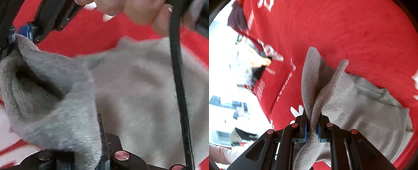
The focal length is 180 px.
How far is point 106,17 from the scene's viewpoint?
1.222 feet

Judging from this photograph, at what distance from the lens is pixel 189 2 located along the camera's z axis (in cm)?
6.4

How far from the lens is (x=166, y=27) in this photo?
0.075 m

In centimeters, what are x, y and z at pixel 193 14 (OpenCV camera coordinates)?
(3.7, -2.8, 6.6)

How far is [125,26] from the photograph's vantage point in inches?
16.06

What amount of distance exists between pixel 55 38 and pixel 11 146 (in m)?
0.224

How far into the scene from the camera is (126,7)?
78mm

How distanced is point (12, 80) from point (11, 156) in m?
0.240

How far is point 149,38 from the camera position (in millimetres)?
414

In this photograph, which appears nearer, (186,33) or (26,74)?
(26,74)

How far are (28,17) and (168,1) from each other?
289 millimetres

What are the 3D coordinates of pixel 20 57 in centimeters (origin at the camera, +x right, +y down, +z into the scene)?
(-5.4, -1.7, 11.1)

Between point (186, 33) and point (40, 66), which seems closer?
point (40, 66)

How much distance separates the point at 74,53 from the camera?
38.0 centimetres

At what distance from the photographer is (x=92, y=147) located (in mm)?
82

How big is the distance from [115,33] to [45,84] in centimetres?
31.4

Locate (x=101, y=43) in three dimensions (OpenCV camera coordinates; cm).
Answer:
(-0.6, -9.1, 39.6)

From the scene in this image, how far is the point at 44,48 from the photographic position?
13.40 inches

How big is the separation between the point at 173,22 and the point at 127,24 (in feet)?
1.178
